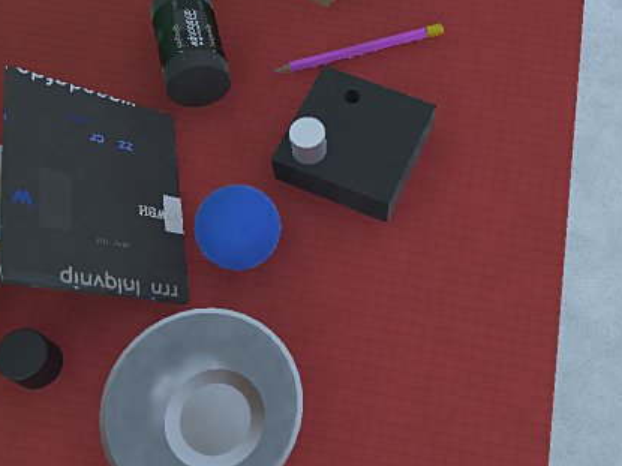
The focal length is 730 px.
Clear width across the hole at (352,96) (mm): 12
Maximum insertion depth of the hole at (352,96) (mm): 11
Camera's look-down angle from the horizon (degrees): 65
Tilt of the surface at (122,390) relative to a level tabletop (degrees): 74
